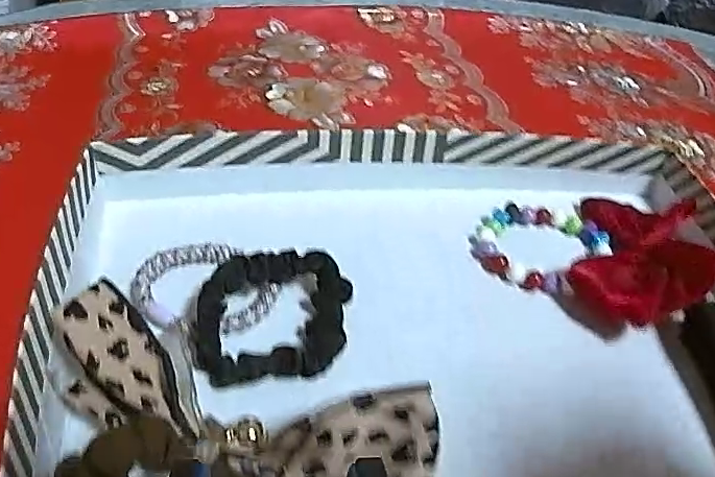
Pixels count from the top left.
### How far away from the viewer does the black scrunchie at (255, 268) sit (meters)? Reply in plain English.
Its depth is about 0.269 m.

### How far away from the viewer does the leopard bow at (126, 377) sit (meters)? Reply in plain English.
Its depth is about 0.213 m.

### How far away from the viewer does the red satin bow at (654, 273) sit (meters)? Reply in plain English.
Its depth is about 0.268 m.

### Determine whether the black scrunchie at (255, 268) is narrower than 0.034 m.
nope

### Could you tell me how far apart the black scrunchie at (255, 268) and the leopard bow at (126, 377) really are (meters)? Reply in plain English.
Straight line: 0.080 m.

